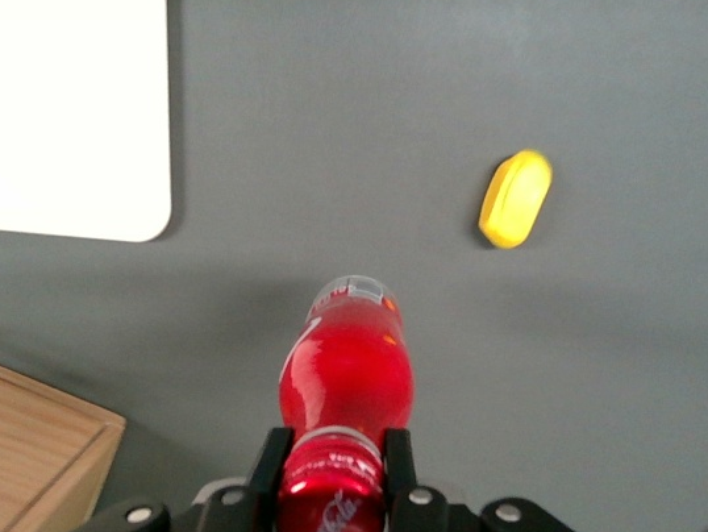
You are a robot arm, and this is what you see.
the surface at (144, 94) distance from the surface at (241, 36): 9.6 centimeters.
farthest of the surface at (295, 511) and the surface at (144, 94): The surface at (144, 94).
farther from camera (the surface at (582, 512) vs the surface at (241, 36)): The surface at (582, 512).
